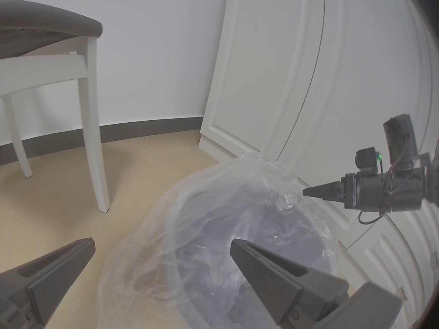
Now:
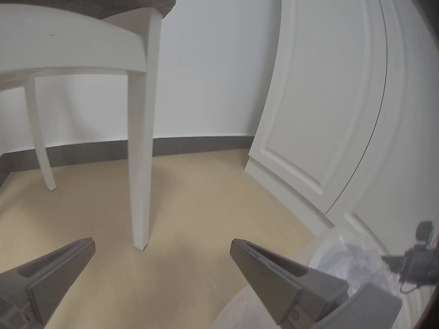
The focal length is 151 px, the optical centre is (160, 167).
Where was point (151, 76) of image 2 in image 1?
[92, 79]
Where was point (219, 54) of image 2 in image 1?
[170, 45]
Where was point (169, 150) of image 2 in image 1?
[130, 134]
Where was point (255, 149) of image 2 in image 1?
[204, 127]
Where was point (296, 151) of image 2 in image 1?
[237, 126]
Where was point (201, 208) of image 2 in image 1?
[156, 178]
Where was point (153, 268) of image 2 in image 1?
[115, 225]
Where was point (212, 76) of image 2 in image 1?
[164, 66]
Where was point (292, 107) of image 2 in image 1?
[232, 88]
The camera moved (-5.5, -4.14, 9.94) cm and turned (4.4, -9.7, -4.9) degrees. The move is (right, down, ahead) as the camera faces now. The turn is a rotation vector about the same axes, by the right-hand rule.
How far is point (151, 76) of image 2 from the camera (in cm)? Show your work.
Match in image 1: (92, 79)
Lens distortion: too large to triangulate
Depth ≈ 14.7 cm
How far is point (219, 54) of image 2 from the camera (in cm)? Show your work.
Match in image 1: (170, 45)
Lens distortion: too large to triangulate
Depth ≈ 52.5 cm
